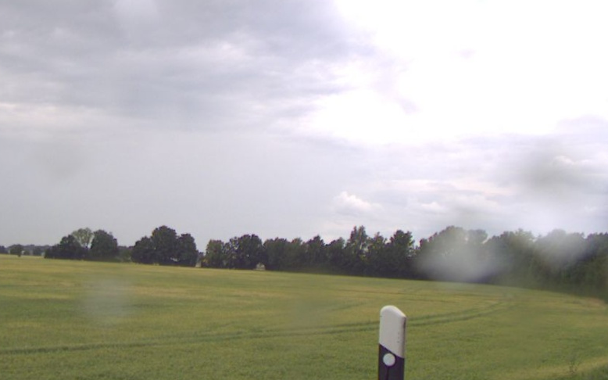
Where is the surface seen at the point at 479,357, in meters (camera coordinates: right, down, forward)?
(6.00, 5.67, 28.36)

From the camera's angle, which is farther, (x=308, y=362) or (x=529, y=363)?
(x=529, y=363)

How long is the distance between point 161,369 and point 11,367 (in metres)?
3.82

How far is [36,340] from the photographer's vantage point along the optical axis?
2436 cm

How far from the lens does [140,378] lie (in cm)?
1797

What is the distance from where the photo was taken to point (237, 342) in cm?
2778

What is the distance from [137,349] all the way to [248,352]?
12.4 feet

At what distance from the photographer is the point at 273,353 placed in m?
24.7

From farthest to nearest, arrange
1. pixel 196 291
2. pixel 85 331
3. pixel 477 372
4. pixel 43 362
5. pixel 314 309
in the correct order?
1. pixel 196 291
2. pixel 314 309
3. pixel 85 331
4. pixel 477 372
5. pixel 43 362

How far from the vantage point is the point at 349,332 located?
1402 inches

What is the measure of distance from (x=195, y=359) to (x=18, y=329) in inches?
383

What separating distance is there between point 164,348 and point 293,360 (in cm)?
421

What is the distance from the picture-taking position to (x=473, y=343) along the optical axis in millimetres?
34326

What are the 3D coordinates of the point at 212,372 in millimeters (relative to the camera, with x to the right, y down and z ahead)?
(-2227, 4391, 19175)

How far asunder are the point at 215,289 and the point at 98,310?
33630 millimetres

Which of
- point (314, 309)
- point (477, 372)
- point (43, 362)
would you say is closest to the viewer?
point (43, 362)

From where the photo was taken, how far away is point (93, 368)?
59.5 ft

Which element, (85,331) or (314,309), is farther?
(314,309)

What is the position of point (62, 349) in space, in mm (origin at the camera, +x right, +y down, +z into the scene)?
(-7148, 4546, 22175)

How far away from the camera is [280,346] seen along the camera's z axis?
27730 millimetres

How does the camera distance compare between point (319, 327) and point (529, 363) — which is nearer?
point (529, 363)

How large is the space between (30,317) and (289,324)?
1249cm

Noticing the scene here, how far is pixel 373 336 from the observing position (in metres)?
35.3
